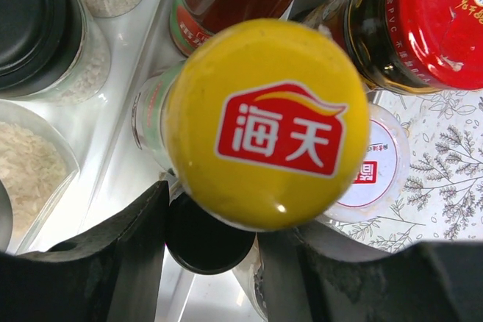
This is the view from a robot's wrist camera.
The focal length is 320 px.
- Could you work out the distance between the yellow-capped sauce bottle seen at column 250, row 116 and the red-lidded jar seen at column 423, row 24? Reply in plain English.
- 103 mm or so.
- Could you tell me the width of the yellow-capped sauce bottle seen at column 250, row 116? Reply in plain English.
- 33 mm wide.
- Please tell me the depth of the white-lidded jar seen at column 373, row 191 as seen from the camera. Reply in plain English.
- 159 mm.
